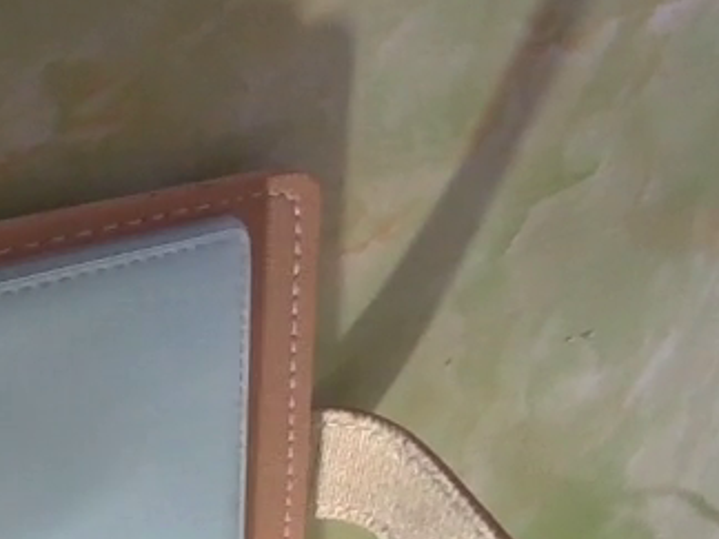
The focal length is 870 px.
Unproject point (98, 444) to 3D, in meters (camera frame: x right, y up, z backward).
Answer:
(-0.030, -0.020, -0.097)

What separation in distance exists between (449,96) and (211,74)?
0.141 ft

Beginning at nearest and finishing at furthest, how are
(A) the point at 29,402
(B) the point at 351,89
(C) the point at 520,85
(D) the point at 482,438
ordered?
(A) the point at 29,402, (B) the point at 351,89, (C) the point at 520,85, (D) the point at 482,438

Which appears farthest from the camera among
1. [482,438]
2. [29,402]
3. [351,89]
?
[482,438]

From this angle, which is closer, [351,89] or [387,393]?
[351,89]

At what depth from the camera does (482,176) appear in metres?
0.146

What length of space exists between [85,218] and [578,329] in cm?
12.1

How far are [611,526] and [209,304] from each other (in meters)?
0.172

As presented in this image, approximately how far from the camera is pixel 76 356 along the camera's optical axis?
0.092m

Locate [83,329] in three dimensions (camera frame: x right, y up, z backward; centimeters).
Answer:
(-3.0, -0.6, -9.1)

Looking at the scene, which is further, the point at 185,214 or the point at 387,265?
the point at 387,265

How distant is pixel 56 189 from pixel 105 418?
2.6cm

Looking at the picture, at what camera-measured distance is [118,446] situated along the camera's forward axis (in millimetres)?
99

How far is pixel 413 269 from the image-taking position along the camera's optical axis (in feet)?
0.469

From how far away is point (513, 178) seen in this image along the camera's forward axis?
152 millimetres

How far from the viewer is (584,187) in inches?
6.62

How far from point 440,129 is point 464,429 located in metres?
0.064

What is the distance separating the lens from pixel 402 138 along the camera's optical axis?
131mm

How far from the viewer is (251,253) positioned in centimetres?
10.9

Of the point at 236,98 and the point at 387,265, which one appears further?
the point at 387,265

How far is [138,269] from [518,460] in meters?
0.119

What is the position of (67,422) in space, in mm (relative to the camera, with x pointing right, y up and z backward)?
(-32, -17, -93)

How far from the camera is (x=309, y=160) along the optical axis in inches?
4.71
